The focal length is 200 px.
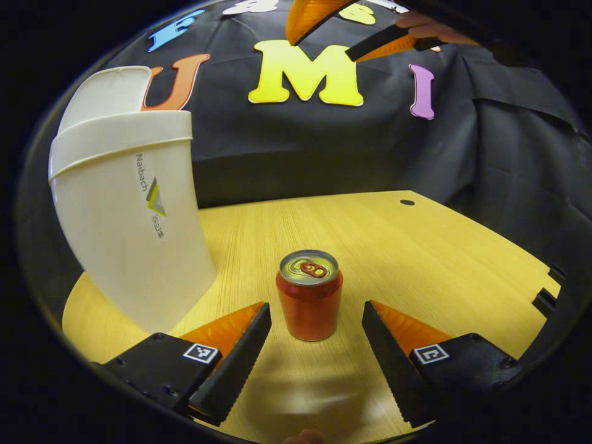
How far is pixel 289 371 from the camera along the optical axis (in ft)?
0.46

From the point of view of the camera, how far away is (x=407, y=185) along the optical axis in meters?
0.63

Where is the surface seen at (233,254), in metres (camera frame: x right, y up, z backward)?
(-0.114, -0.066, -0.340)

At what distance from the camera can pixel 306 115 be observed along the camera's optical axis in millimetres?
452

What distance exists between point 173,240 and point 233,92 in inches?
17.79

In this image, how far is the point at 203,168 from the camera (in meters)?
0.47

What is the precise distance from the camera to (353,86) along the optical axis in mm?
429

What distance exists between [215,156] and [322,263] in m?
0.44

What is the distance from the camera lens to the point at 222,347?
8.0 centimetres

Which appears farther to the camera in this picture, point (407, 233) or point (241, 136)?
point (241, 136)

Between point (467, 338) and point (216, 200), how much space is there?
1.970ft

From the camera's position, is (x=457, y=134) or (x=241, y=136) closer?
(x=241, y=136)

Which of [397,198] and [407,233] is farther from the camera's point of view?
[397,198]

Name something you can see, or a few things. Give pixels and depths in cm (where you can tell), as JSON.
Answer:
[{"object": "pop can", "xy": [310, 295], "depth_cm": 13.7}, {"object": "tabletop", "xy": [422, 246], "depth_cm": 33.6}, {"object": "bin", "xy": [126, 216]}]

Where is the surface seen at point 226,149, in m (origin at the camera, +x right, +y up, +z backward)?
(-0.183, 0.209, -0.455)

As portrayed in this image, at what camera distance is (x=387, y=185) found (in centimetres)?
63.1

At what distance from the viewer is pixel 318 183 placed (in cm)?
58.3

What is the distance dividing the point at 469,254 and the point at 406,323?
360 millimetres
